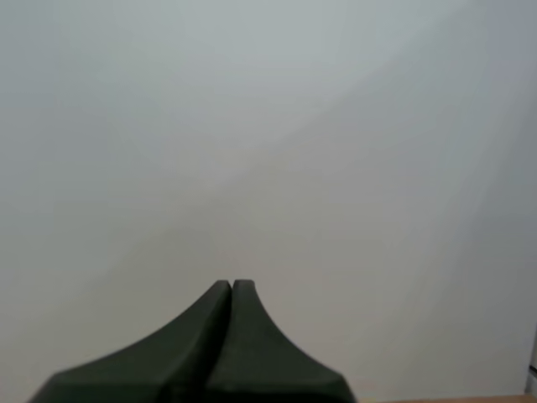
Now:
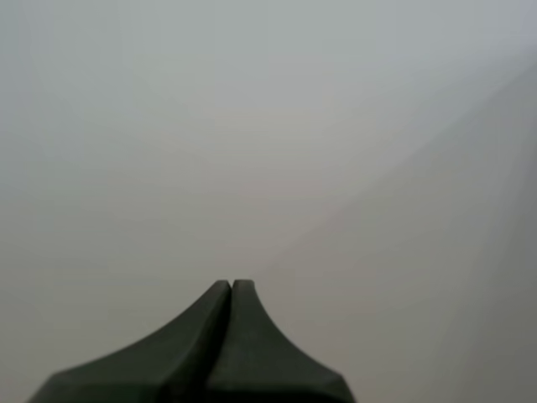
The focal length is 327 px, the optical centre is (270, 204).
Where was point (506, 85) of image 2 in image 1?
out of view
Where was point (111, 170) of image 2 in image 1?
[38, 54]
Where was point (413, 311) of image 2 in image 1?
[402, 224]
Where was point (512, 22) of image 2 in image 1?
out of view
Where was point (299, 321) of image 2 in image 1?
[279, 237]
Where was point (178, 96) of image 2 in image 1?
out of view
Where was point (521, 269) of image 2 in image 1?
[522, 179]
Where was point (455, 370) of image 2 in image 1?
[438, 282]
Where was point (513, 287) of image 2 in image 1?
[509, 198]
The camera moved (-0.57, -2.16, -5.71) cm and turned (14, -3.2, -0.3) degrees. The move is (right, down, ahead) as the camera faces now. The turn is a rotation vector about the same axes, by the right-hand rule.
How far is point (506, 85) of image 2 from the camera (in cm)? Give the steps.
Match in image 1: out of view, so can't triangulate
Estimated depth ≈ 40.5 cm
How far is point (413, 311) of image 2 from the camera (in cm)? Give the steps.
Match in image 1: (402, 224)
Lens distortion: small
Without the rotation = (402, 224) rotated by (-14, 3.2, 0.3) degrees = (430, 310)
Shift in x = 430 - 413 = 17 px
Pixels from centre = 430 - 270 = 160 px
Depth = (focal length * move right - pixels from centre * move ahead) / shift = (327 * (-0.57) - 160 * (-5.71)) / 17 = (-186.39 - (-913.6)) / 17 = 727.21 / 17 = 42.8 cm
